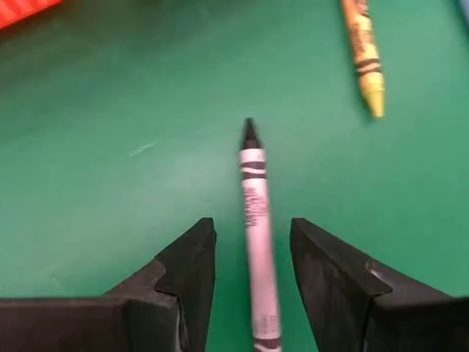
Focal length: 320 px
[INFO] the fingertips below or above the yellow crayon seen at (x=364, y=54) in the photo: below
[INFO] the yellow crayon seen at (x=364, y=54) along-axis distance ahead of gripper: 4.2 centimetres
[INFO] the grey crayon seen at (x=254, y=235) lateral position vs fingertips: 0.1 centimetres right
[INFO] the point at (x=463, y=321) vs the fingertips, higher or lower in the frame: lower
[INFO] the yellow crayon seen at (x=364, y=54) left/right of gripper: right
